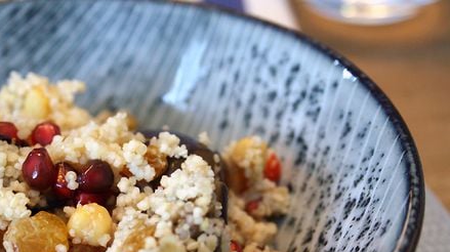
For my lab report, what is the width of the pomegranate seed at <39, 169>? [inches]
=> 0.3 inches
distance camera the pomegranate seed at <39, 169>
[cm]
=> 24.7 centimeters
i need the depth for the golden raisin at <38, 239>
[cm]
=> 23.7 centimeters
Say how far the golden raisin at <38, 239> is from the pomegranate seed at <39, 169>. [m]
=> 0.019 meters
